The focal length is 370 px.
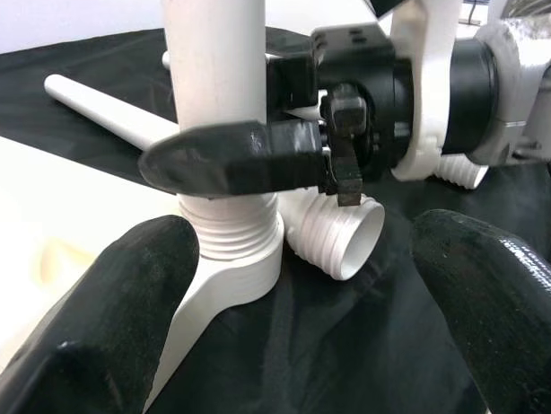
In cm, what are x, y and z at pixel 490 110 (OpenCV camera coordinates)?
(8.0, -3.6, 13.6)

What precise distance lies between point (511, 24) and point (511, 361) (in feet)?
0.409

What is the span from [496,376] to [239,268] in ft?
0.452

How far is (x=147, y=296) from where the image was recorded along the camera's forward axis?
70mm

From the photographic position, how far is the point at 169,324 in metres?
0.083

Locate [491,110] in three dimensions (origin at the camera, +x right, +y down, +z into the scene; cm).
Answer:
(8.1, -3.6, 13.6)

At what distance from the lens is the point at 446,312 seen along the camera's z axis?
8.5 cm

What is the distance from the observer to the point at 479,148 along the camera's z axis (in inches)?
5.87

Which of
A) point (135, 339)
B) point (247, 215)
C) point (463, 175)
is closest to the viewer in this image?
point (135, 339)

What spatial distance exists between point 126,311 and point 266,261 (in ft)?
0.451

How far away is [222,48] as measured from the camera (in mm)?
127

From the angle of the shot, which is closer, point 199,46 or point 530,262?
point 530,262

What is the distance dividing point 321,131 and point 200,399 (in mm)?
136

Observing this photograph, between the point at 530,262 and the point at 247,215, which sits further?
the point at 247,215

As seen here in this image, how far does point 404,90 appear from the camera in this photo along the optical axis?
13.0 centimetres

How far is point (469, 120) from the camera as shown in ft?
0.450

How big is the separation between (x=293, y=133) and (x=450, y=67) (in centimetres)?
5.9

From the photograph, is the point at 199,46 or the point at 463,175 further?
the point at 463,175

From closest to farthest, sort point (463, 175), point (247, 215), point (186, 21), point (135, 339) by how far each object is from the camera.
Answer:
point (135, 339)
point (186, 21)
point (247, 215)
point (463, 175)

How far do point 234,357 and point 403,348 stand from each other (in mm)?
89

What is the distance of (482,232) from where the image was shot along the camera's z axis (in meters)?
0.076

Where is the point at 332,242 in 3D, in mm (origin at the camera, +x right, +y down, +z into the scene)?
(32, 19, 201)

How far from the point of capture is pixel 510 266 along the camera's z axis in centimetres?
6.7
